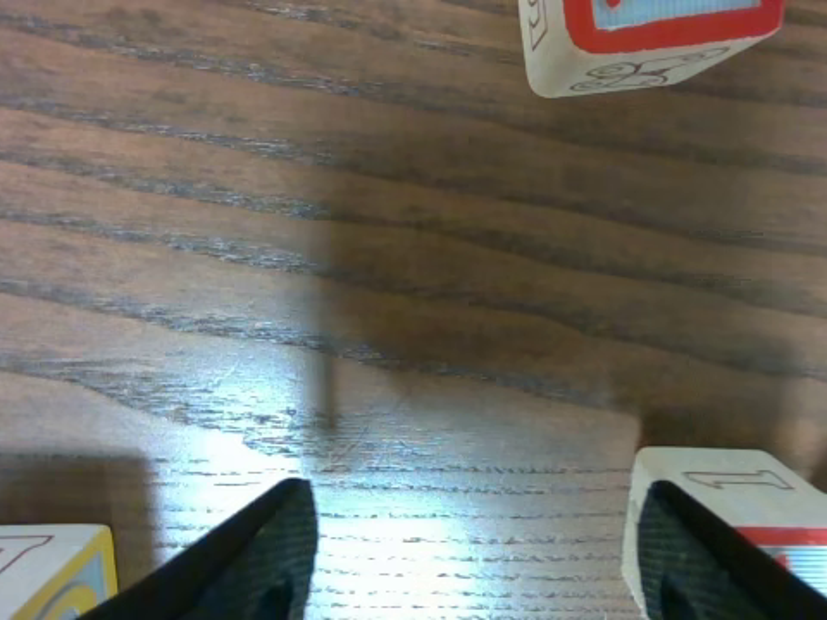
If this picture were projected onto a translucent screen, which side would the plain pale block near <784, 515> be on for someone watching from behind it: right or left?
Left.
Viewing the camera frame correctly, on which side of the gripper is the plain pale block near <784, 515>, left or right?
Right.
